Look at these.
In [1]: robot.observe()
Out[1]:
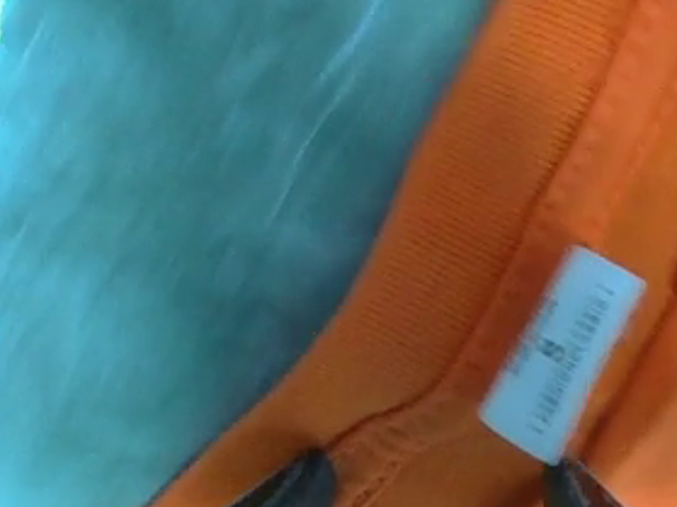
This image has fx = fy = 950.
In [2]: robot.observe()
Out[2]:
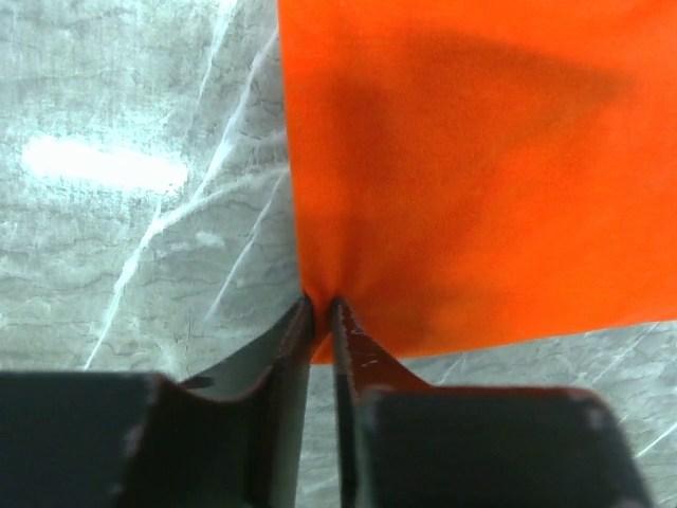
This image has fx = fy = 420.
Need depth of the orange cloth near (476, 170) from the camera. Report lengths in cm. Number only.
13.5
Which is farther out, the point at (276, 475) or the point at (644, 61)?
point at (644, 61)
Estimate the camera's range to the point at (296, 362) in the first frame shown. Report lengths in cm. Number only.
14.1
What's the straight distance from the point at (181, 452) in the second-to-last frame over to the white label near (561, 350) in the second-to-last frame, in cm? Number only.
5.9
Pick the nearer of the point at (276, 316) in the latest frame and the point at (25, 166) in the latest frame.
point at (25, 166) in the latest frame
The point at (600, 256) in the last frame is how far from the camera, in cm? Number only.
15.5
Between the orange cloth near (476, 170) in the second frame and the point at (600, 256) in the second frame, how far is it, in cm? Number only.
6.4
